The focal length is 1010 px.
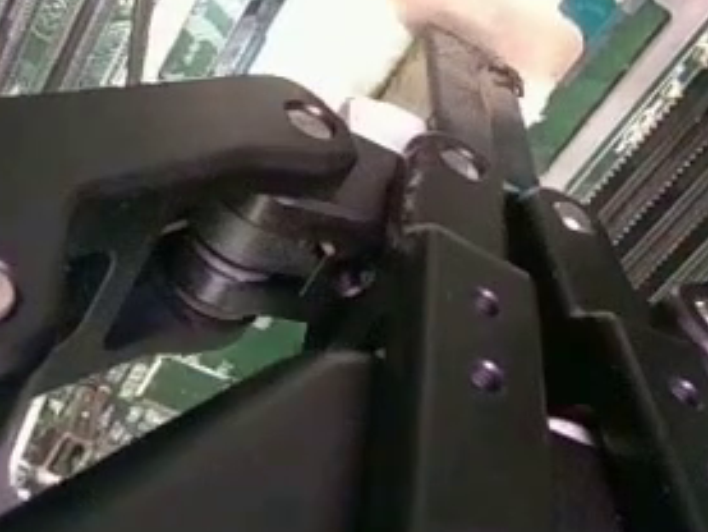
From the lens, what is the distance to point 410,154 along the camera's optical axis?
11.9 cm

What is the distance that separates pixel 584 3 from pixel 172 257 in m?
0.08

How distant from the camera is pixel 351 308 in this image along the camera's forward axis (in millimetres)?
105

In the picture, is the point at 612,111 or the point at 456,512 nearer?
the point at 456,512

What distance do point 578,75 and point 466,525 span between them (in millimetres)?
111

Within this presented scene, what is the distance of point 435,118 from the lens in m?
0.13

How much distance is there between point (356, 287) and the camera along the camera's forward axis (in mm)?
112

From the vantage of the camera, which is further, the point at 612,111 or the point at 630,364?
the point at 612,111

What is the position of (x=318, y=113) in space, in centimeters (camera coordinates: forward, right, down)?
(11.3, -0.4, -1.7)

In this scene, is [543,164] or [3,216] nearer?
[3,216]

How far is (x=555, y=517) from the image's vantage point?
7.3cm

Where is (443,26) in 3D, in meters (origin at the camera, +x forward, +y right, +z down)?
(0.152, 0.014, -0.037)

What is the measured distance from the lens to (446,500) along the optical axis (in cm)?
6.8

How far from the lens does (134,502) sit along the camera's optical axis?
66 millimetres

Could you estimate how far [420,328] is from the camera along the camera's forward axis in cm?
8.4

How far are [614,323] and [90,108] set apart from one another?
2.15 inches

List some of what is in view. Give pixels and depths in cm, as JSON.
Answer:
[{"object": "cpu", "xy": [412, 8], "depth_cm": 15.0}]
